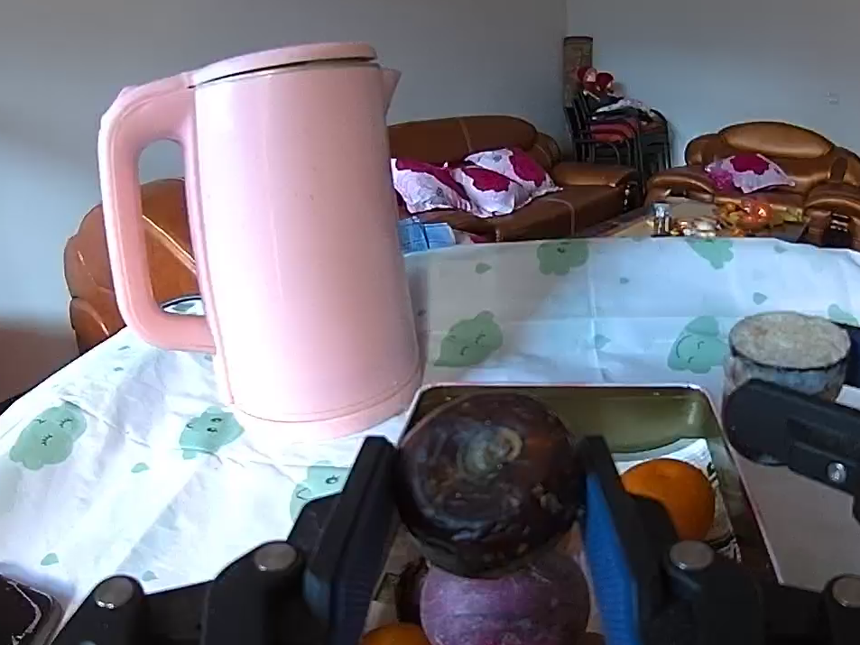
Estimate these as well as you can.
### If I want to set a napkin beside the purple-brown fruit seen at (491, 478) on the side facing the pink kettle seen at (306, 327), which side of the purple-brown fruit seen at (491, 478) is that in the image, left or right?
left

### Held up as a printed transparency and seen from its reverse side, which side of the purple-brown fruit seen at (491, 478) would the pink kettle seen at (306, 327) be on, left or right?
right

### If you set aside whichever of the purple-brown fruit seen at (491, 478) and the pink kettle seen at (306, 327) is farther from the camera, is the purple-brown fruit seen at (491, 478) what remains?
yes

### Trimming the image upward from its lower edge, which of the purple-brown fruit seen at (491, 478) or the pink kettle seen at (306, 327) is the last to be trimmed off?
the pink kettle

